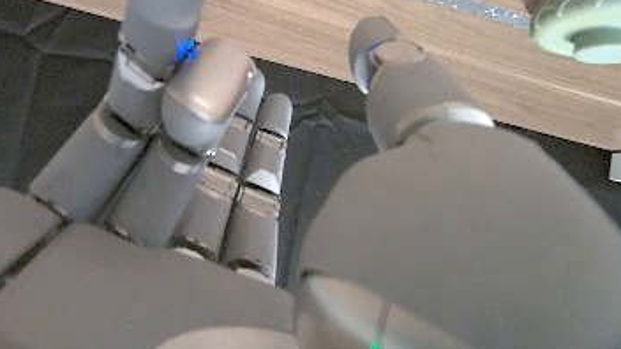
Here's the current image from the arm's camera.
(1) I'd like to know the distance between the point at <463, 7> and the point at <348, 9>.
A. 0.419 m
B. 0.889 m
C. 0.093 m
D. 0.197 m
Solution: C. 0.093 m
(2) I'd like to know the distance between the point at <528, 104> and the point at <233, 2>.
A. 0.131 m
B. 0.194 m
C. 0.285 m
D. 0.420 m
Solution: D. 0.420 m
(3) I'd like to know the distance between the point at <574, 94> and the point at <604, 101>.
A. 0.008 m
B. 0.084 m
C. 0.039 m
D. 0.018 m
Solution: C. 0.039 m
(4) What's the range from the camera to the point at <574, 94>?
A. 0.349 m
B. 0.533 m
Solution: B. 0.533 m
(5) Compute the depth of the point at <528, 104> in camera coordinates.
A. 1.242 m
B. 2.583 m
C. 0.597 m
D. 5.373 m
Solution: C. 0.597 m
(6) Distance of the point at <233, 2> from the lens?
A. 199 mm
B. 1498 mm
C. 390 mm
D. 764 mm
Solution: C. 390 mm
